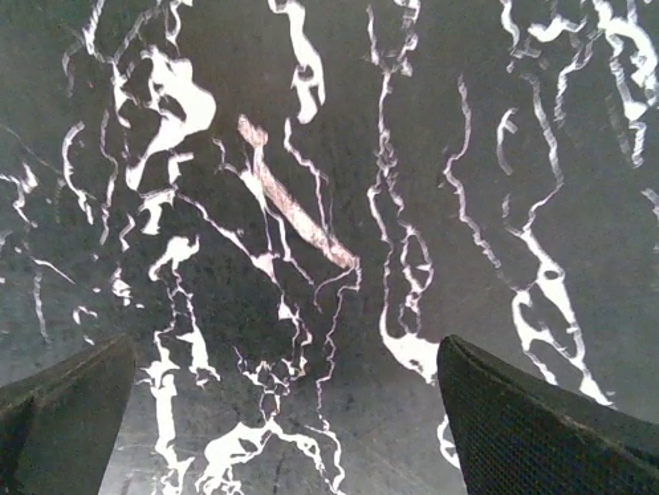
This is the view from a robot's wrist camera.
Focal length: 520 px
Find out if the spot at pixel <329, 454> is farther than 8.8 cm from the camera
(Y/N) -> Y
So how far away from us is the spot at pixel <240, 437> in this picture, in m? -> approx. 0.190 m
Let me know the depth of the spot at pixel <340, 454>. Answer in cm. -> approx. 19.4 cm
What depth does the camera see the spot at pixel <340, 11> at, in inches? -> approx. 8.9 in
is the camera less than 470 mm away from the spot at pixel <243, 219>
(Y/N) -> Y
